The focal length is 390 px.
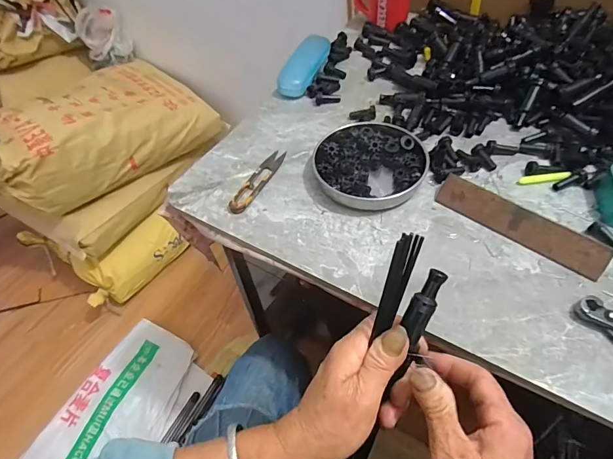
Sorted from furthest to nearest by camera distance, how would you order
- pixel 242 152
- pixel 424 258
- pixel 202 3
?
1. pixel 202 3
2. pixel 242 152
3. pixel 424 258

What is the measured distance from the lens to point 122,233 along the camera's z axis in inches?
47.35

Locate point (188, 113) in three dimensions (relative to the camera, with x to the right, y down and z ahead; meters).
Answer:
(-0.371, -0.363, 1.249)

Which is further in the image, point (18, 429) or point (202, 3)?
point (202, 3)

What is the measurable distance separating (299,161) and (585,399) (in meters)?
0.404

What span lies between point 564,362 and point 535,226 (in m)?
0.143

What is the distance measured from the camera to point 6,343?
1285mm

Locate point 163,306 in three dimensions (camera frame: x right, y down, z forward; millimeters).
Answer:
(-481, 261, 1315)

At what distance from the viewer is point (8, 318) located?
1.354 meters

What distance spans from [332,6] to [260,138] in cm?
130.4

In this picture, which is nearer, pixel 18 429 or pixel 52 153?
pixel 52 153

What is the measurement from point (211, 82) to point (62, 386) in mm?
1274

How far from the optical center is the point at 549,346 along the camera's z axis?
361 millimetres

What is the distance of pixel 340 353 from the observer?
0.281 m

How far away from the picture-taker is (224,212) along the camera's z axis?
0.488 meters

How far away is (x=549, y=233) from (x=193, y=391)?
1016 millimetres

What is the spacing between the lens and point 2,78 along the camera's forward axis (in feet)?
4.188

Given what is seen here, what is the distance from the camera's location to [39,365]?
123.0 centimetres

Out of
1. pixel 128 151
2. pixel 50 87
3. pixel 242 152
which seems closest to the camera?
pixel 242 152

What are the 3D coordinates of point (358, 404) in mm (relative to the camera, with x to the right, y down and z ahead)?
(34, 117, 257)

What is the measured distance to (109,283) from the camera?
48.69 inches

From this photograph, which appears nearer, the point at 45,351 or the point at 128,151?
the point at 128,151

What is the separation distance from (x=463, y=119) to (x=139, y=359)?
3.560 feet
